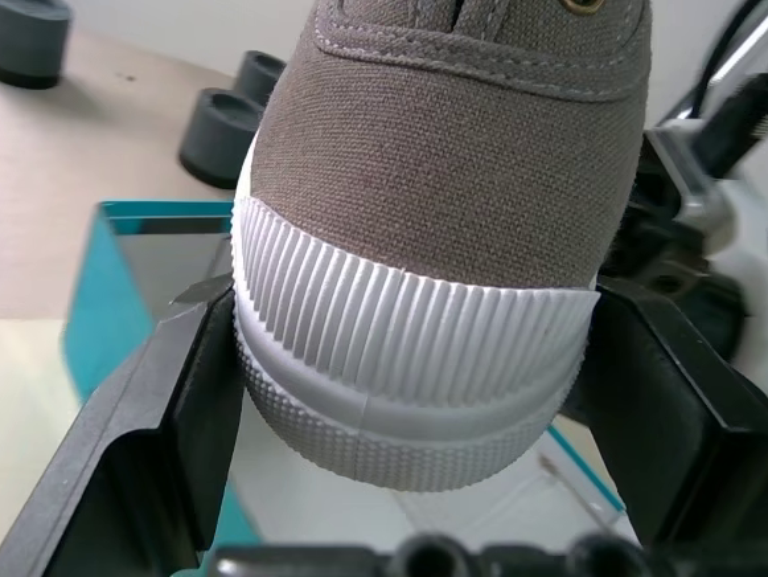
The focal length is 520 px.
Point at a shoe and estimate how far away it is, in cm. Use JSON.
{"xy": [438, 172], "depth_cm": 6.5}
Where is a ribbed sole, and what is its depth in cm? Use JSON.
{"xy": [406, 381], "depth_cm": 6.4}
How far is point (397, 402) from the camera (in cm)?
6.6
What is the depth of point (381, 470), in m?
0.070
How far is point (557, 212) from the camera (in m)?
0.067
